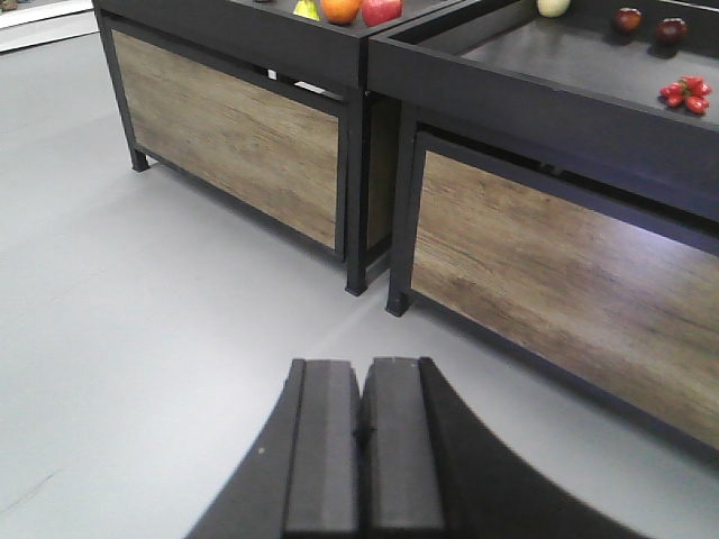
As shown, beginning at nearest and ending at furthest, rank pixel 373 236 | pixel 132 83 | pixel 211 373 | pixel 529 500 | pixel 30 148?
pixel 529 500 → pixel 211 373 → pixel 373 236 → pixel 132 83 → pixel 30 148

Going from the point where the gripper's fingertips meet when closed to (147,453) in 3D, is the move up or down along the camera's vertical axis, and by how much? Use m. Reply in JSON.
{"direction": "down", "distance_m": 0.382}

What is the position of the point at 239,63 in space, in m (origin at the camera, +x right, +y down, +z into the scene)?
(-0.306, -0.473, 1.431)

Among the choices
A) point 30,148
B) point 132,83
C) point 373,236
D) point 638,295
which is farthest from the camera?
point 30,148

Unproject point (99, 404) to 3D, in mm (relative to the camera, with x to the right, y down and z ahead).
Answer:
(-561, 339, 1207)

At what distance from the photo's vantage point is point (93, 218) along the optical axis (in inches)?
69.61

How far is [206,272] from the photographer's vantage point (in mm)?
1584

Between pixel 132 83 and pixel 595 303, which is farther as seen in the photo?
pixel 132 83

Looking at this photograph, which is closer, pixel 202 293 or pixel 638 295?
pixel 638 295

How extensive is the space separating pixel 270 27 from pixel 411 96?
363mm

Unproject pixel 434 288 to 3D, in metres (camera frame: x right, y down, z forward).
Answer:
(0.178, 0.096, 1.323)

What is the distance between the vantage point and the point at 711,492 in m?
1.108

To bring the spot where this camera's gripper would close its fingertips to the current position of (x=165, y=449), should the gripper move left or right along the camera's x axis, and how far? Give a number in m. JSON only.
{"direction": "left", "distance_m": 0.391}

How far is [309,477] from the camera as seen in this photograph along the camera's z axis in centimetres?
7.6

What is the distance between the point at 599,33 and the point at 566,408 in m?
0.877

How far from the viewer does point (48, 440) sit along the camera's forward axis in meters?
1.131

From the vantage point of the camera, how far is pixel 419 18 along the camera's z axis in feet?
3.800

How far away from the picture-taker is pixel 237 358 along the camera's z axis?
1330mm

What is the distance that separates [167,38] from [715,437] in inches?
63.56

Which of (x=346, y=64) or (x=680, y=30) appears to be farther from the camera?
(x=680, y=30)

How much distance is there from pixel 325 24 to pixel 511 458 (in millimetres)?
1126

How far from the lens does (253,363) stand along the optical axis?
4.341 feet

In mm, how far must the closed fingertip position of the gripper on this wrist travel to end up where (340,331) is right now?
1314

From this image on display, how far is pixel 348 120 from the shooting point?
1.242 m

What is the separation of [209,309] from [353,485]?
1448 mm

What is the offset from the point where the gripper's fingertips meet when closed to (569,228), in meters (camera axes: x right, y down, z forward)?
(0.389, -0.066, 0.917)

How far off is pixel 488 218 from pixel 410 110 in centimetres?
27.0
